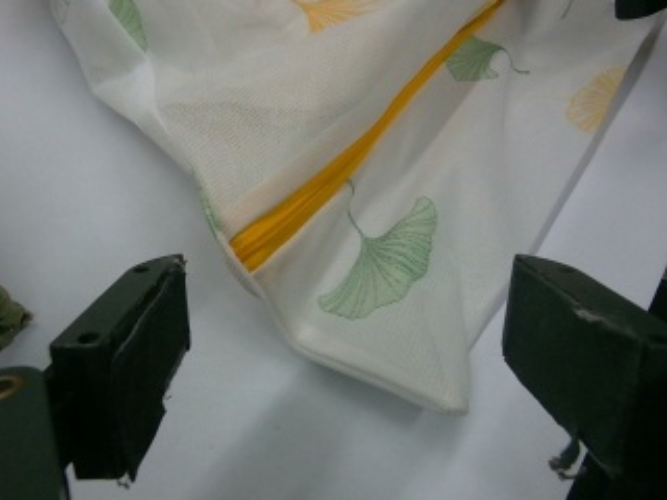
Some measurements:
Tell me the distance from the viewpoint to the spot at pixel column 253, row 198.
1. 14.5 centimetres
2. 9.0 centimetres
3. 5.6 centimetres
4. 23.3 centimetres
1.
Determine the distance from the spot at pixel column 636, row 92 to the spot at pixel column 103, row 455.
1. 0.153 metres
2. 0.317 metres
2.
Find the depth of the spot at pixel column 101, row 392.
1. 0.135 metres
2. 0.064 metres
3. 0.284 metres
2.
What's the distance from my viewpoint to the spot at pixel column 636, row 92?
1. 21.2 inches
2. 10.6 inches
2.
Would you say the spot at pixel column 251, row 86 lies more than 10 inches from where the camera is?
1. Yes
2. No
2.
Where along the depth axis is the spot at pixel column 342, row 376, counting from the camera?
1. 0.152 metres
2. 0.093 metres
1.
